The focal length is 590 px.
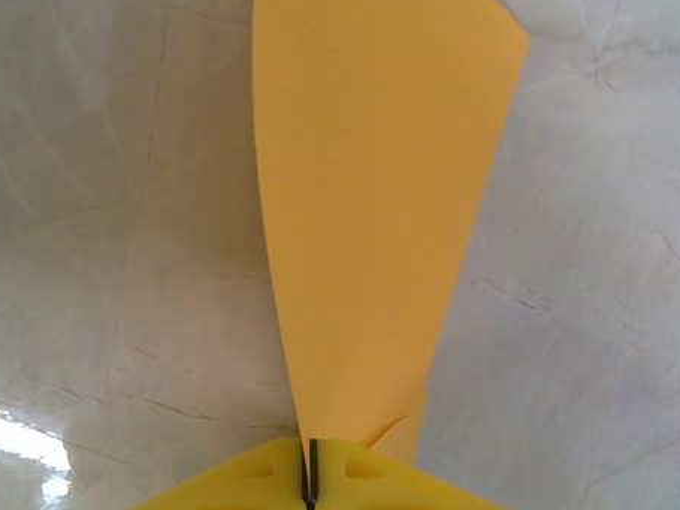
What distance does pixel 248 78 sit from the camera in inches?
4.36

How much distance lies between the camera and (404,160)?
0.14 meters

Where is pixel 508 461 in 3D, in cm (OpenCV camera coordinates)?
(5.9, 7.2, 20.7)

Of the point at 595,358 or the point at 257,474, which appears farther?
the point at 595,358

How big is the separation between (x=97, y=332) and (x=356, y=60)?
0.247 feet

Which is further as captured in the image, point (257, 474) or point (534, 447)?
point (534, 447)

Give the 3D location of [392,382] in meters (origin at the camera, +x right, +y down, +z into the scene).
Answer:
(0.014, 0.034, 0.157)

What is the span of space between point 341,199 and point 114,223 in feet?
0.16

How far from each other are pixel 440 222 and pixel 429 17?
0.159 feet

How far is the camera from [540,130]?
0.16 meters

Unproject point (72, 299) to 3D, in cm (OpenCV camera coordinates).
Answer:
(-5.0, 0.8, 10.8)

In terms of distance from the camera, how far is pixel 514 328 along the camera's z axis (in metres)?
0.18

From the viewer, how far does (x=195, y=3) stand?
0.332 feet

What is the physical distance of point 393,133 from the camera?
5.16 inches

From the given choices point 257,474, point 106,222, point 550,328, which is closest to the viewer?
point 257,474

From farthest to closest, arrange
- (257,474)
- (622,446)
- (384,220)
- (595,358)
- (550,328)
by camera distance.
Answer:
(622,446)
(595,358)
(550,328)
(384,220)
(257,474)

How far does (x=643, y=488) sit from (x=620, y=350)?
97 mm

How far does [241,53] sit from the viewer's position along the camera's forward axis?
10.8 centimetres

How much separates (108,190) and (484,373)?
12.6 cm

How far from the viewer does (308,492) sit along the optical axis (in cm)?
7.2

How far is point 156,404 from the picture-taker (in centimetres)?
12.5

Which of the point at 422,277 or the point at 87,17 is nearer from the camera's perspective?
the point at 87,17

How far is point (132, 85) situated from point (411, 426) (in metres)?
0.12
